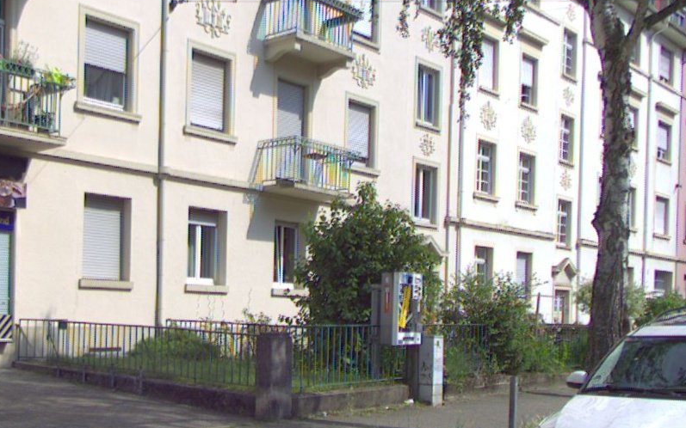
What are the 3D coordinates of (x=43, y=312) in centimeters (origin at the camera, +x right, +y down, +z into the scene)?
(-535, 165, 1466)

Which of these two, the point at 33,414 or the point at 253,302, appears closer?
the point at 33,414

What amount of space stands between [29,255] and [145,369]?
3732 millimetres

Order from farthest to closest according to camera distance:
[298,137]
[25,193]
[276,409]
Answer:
[298,137]
[25,193]
[276,409]

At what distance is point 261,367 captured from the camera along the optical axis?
35.1 feet

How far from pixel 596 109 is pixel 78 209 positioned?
25.0m

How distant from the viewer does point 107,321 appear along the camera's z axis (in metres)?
15.9

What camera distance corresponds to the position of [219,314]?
1843 centimetres

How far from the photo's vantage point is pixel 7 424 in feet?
29.0

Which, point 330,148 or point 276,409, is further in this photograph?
point 330,148

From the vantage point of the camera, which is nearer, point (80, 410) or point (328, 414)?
point (80, 410)

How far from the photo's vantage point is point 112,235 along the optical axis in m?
16.4

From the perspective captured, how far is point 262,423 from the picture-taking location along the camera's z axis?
10.3m

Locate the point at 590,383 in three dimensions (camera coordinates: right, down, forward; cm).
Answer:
(186, 128, 707)

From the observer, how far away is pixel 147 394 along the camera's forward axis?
1185 cm

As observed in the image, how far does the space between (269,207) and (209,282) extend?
241 centimetres

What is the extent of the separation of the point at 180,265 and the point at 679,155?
104ft

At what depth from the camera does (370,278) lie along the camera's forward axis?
1430 centimetres

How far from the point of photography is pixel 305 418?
10861 millimetres

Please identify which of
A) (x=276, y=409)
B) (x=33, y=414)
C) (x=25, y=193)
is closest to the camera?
(x=33, y=414)

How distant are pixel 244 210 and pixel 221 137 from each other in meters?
1.66

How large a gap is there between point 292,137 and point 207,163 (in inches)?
84.6

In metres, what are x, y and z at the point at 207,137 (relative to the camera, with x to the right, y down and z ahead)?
(-2.91, -1.59, 18.42)
